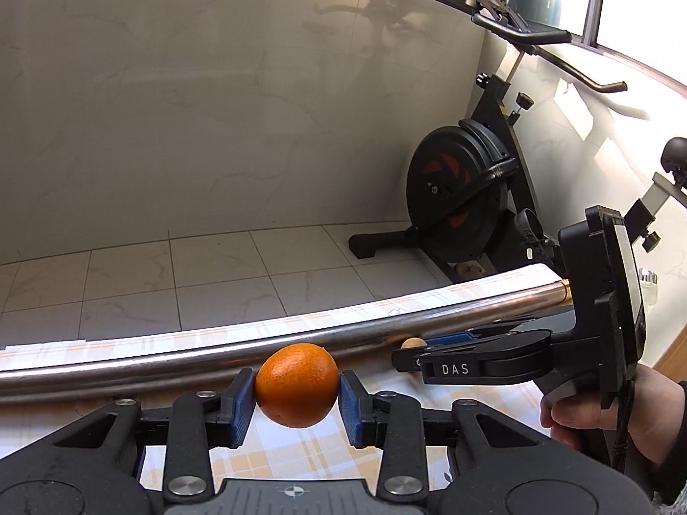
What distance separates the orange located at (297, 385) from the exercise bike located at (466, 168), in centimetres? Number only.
112

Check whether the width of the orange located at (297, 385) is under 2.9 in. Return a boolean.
True

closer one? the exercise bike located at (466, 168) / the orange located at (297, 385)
orange

